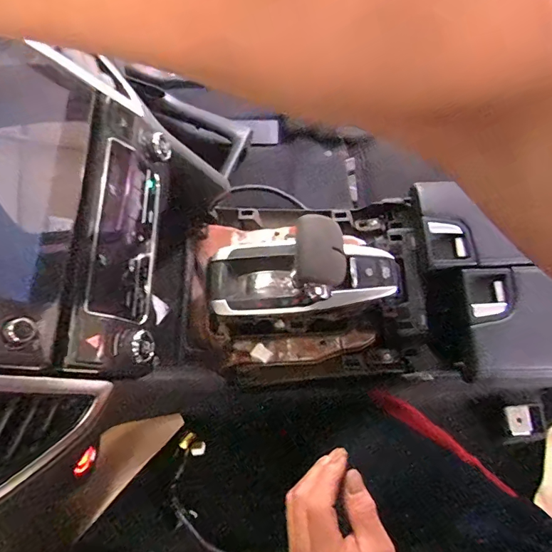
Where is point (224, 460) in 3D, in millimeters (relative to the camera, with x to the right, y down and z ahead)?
(-98, 361, 807)

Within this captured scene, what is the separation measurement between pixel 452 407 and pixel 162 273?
662mm

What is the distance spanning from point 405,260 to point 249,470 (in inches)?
21.24

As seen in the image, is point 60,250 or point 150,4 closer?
point 150,4

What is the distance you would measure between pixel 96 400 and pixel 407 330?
13.21 inches

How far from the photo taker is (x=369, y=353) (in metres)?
0.504

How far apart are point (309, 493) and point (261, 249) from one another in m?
0.260

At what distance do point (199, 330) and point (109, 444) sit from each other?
397mm

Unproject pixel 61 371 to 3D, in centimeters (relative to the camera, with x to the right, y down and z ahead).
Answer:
(-14.6, 6.5, 29.0)

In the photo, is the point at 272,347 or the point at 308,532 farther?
the point at 272,347

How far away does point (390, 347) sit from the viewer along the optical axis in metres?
0.502

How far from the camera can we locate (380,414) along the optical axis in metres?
0.659

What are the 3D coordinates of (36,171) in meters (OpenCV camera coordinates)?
(-0.170, -0.075, 0.303)

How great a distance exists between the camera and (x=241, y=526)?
79.0 cm

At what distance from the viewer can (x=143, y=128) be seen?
391mm

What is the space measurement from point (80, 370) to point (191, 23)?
23.9cm

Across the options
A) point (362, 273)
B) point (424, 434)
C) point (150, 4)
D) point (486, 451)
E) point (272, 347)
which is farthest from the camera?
point (486, 451)

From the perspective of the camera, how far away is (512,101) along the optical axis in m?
0.164

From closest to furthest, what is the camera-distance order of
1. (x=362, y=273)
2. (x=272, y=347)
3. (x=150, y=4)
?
(x=150, y=4), (x=362, y=273), (x=272, y=347)

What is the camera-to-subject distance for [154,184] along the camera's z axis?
39.7cm

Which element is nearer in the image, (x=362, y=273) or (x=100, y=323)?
(x=100, y=323)

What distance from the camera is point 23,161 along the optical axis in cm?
29.8

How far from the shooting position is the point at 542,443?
79.4 cm
